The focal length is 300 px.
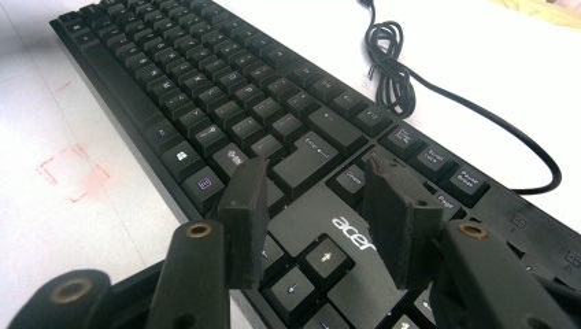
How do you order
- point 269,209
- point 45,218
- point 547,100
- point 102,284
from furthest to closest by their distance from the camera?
1. point 547,100
2. point 45,218
3. point 269,209
4. point 102,284

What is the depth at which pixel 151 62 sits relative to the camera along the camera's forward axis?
0.216 meters

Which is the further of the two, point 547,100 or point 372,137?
point 547,100

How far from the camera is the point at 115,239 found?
154mm

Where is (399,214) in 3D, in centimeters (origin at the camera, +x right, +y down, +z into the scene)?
(2.7, 1.2, 7.3)

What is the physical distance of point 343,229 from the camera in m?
0.137

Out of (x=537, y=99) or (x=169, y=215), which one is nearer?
(x=169, y=215)

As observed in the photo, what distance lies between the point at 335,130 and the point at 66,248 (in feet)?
0.504

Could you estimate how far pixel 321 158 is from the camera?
15.7 centimetres

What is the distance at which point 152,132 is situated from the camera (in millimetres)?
174

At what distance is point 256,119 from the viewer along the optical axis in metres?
0.178

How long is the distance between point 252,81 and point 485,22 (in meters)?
0.250

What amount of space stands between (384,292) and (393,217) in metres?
0.060

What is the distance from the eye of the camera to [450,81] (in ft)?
0.767

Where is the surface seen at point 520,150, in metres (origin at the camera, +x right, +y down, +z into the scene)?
(0.147, -0.009, 0.189)

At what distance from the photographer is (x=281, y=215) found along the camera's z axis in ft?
0.465

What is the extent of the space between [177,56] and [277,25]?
11.0 centimetres
